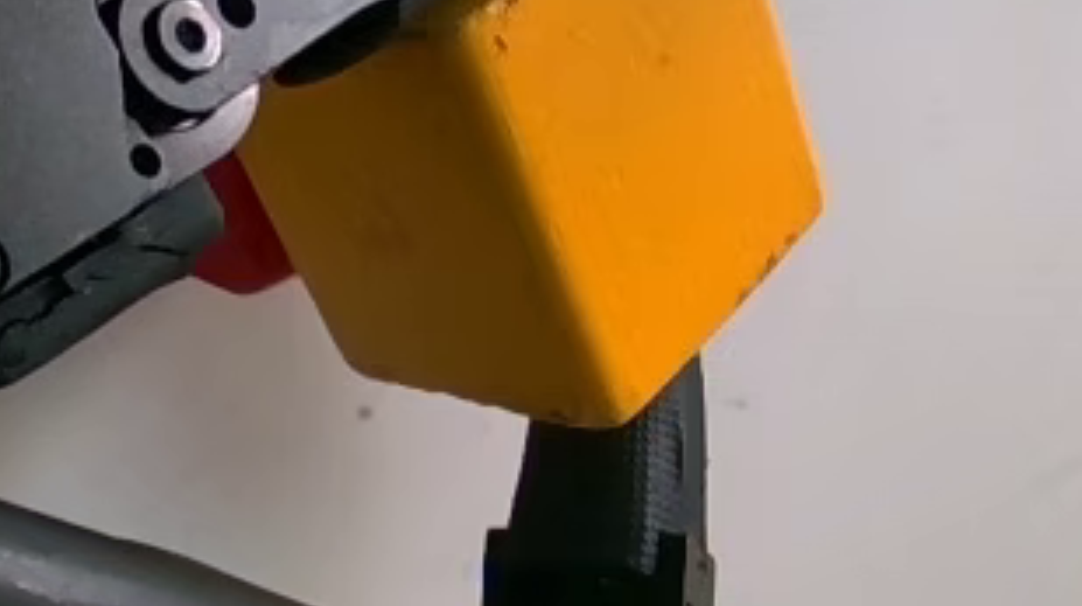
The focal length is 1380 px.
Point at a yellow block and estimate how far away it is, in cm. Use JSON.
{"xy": [541, 190], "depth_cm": 13.0}
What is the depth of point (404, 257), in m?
0.15
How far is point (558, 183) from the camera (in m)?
0.13
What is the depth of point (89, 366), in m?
0.23
